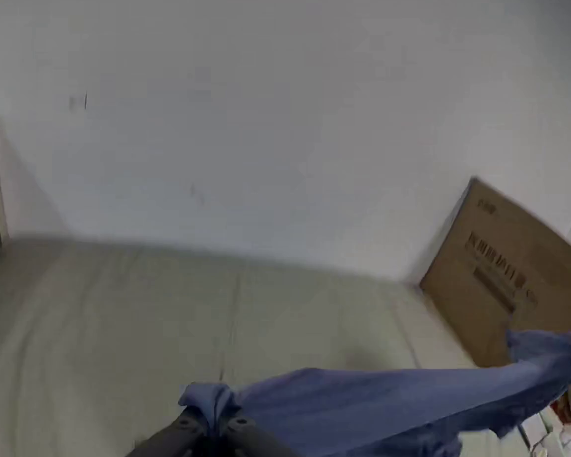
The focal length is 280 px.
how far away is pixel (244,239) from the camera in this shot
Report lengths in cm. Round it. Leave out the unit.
81
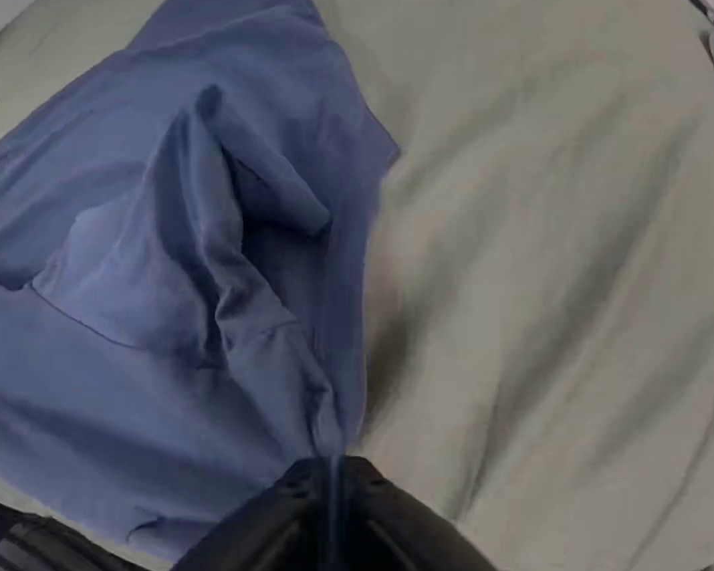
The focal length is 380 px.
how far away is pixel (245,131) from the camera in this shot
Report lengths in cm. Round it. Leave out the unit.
18
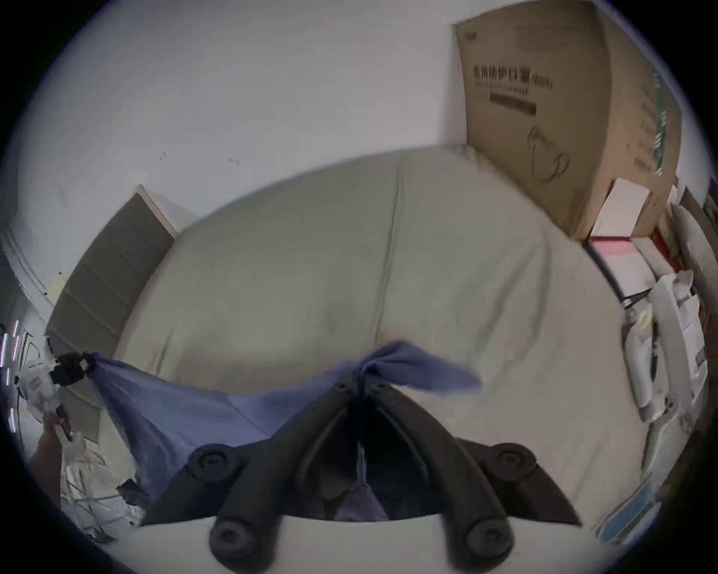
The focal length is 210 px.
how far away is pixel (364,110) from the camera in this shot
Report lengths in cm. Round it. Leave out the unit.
58
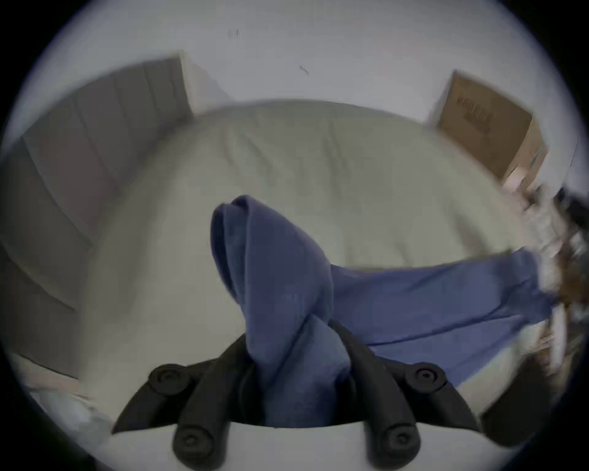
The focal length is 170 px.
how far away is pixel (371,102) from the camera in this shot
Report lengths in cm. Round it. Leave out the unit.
72
